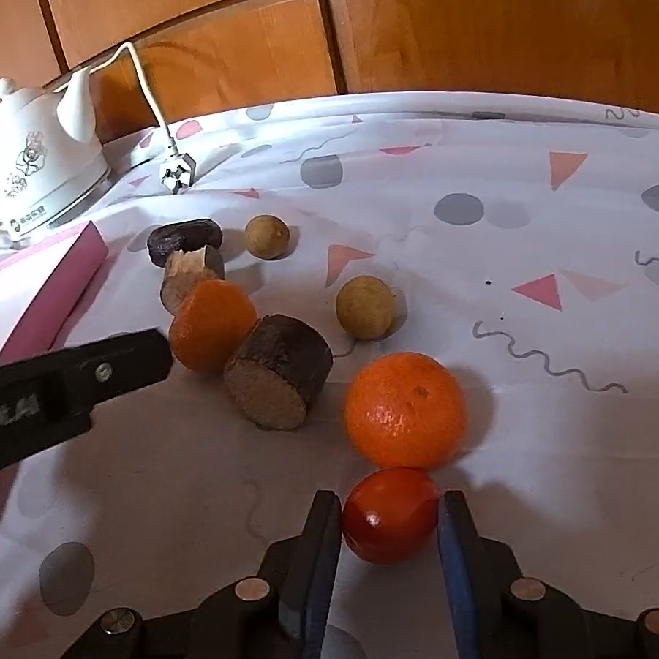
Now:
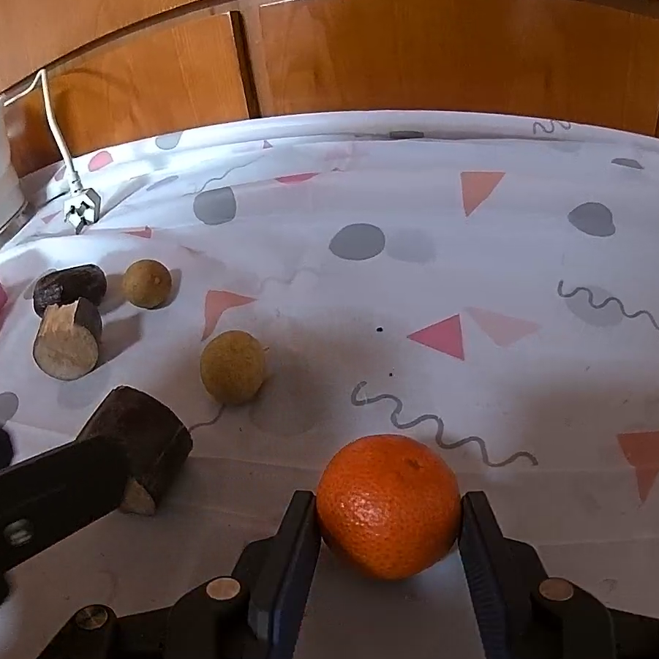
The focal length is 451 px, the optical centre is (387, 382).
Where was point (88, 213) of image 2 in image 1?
[184, 177]
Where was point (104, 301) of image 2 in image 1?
[223, 252]
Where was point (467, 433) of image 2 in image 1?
[569, 365]
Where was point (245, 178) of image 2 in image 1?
[344, 148]
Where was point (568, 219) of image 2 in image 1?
[641, 198]
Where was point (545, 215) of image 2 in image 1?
[621, 193]
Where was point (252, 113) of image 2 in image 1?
[340, 89]
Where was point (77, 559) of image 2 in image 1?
[217, 472]
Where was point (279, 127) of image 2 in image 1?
[368, 103]
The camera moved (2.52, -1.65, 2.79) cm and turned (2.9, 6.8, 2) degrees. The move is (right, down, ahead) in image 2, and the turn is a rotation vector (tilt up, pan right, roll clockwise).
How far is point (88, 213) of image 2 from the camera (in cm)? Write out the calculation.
Same point in image 1: (184, 177)
Lens distortion: too large to triangulate
Depth ~ 29.6 cm
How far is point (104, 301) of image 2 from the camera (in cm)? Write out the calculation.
Same point in image 1: (223, 252)
Lens distortion: too large to triangulate
Depth ~ 21.4 cm
